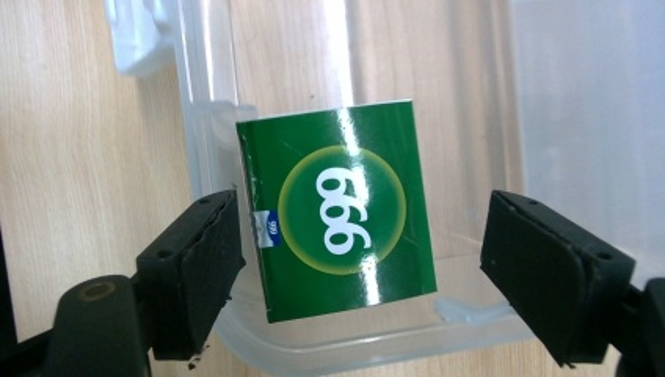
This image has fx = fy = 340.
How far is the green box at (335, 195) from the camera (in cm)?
14.4
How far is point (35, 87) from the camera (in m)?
0.20
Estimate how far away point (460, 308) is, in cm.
23.6
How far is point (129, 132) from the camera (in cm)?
20.7
